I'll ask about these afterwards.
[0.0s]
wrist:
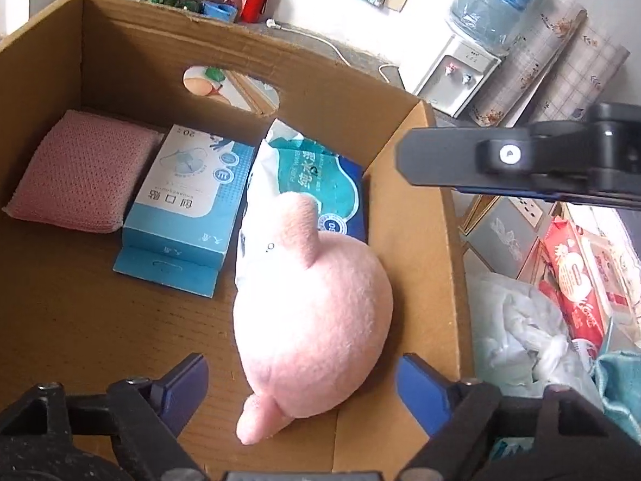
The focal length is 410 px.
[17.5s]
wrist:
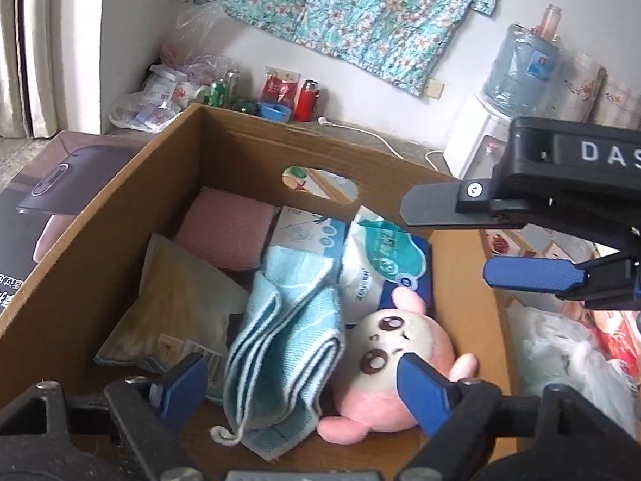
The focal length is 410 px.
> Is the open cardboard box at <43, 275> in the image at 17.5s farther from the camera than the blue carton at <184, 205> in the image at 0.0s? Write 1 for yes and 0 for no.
0
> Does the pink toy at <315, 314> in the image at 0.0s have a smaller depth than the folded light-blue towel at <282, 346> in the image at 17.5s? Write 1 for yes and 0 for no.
1
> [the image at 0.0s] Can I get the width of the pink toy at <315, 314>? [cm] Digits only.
7.4
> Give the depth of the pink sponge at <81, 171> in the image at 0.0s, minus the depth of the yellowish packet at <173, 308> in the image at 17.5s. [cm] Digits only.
-5.1
